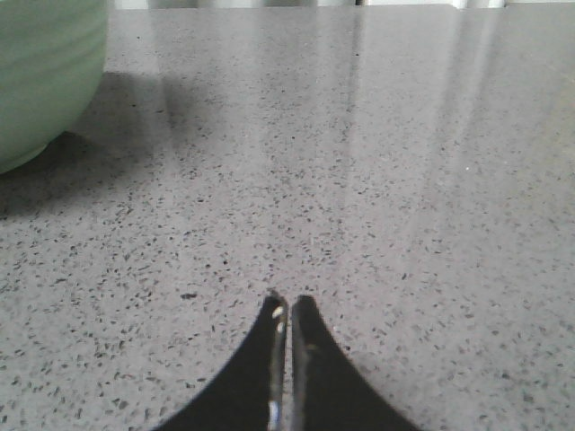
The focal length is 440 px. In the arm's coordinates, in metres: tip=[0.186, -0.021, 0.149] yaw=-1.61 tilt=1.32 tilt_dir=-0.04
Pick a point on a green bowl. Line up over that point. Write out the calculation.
Green bowl: at (52, 39)
Going straight down, the gripper lands at: (298, 406)
Offset right in the image ≈ -0.102 m
Offset up in the image ≈ 0.131 m
Image right, in the arm's axes = (cos(yaw), sin(yaw)) = (cos(-1.61), sin(-1.61)) = (-0.039, -0.999)
Image up, in the arm's axes = (-sin(yaw), cos(yaw)) = (0.999, -0.039)
Move = offset right × image right + offset up × image up = -0.102 × (-0.039, -0.999) + 0.131 × (0.999, -0.039) = (0.135, 0.097) m
Target = tip + move = (0.186, -0.021) + (0.135, 0.097) = (0.321, 0.076) m
Length of the move = √(0.135² + 0.097²) = 0.166 m
Lined up to begin with (within 0.02 m)? 0.166 ≥ 0.02, so no
